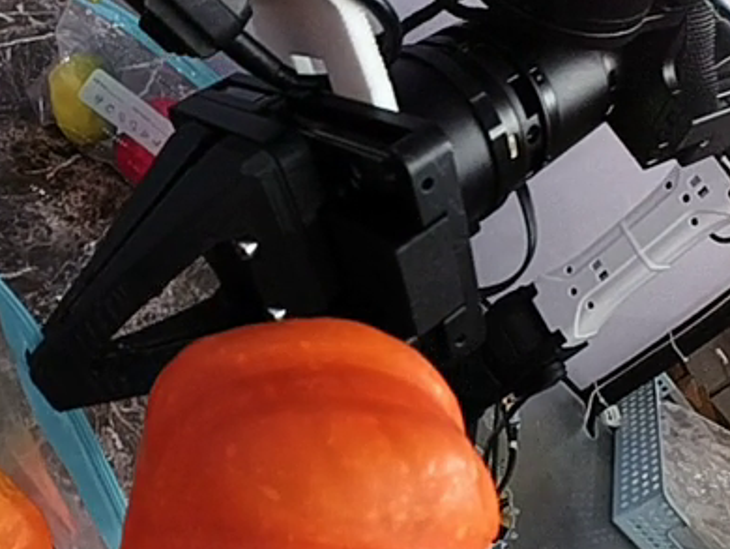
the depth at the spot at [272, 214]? 14 cm
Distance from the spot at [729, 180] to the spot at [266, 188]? 41 cm
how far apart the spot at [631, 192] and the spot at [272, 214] 65 cm
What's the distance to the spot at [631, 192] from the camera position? 70 cm
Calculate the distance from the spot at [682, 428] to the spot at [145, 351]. 85 cm
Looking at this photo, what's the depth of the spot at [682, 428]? 82 cm
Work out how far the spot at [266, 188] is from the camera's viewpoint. 14 cm
